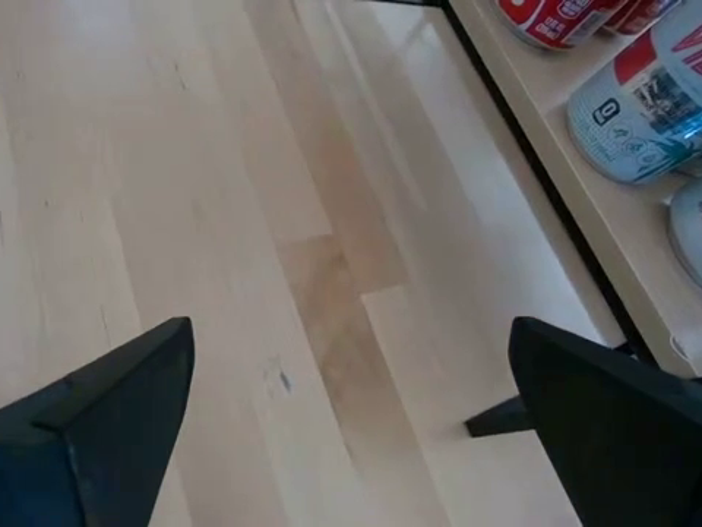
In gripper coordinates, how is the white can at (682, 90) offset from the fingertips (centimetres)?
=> The hand-frame displacement from the fingertips to the white can at (682, 90) is 13.9 centimetres right, 5.4 centimetres up and 10.2 centimetres forward.
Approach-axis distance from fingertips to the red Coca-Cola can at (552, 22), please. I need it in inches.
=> Something like 6.4 inches.
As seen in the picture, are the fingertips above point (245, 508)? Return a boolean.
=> True.
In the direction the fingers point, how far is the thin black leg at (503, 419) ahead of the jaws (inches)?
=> Around 5.6 inches to go.
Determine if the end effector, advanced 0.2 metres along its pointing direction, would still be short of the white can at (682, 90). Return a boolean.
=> false
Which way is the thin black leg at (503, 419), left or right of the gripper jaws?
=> The answer is right.
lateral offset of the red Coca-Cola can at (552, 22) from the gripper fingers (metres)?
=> Just about 0.111 metres right.
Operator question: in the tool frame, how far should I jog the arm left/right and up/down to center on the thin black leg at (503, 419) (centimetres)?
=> Move the gripper 11.2 centimetres right and 13.8 centimetres down.
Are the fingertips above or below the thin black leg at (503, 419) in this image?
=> The fingertips appear above the thin black leg at (503, 419) in the image.
